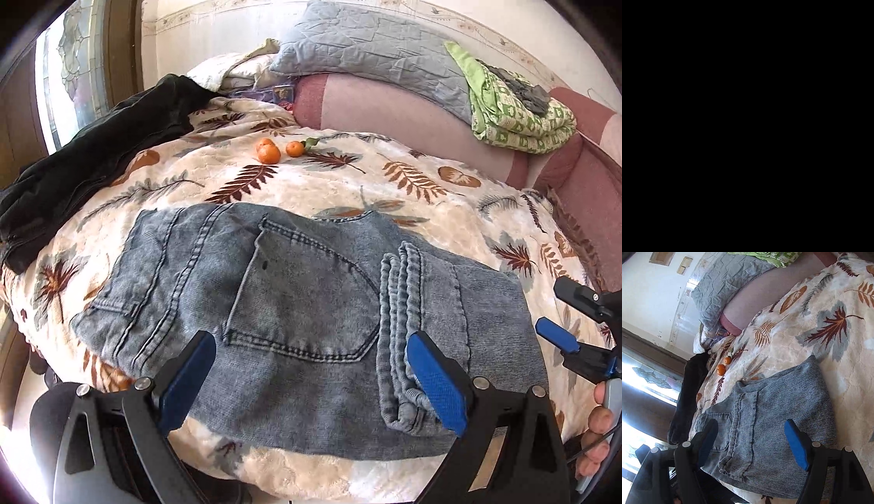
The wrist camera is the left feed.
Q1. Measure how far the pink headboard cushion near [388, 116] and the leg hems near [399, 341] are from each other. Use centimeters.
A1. 61.9 centimeters

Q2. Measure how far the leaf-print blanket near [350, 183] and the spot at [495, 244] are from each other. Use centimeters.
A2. 26.0 centimeters

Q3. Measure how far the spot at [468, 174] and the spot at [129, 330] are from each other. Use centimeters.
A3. 72.0 centimeters

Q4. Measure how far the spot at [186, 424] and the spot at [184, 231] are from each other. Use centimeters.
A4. 15.8 centimeters

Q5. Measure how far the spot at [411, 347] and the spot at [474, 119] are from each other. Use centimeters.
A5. 66.5 centimeters

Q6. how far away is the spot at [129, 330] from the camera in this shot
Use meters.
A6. Close to 0.127 meters.

